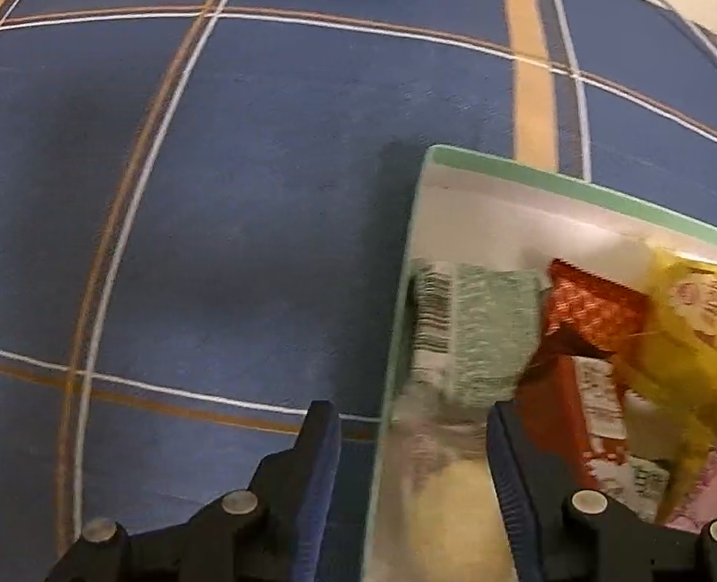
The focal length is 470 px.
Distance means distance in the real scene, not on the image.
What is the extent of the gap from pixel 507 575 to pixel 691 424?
0.106 metres

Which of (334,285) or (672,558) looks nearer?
(672,558)

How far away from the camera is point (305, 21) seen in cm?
25.8

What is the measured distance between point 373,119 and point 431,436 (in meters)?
0.163

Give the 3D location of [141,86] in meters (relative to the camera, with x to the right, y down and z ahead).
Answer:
(-0.128, -0.117, 0.234)

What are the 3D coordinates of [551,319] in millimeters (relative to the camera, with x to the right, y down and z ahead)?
(86, 13, 198)

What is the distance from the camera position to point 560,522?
0.069 m

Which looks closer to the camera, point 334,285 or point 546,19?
point 334,285

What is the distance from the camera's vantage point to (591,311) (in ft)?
0.660

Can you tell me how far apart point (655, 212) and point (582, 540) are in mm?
207

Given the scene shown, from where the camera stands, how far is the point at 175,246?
208mm

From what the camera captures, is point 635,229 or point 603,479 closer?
point 603,479

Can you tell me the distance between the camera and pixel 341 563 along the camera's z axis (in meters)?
0.173

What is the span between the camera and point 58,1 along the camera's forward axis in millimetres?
255

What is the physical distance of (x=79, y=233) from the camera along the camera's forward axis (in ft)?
0.674

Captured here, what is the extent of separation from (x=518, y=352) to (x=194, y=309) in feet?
0.453

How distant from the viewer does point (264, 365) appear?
0.196 m
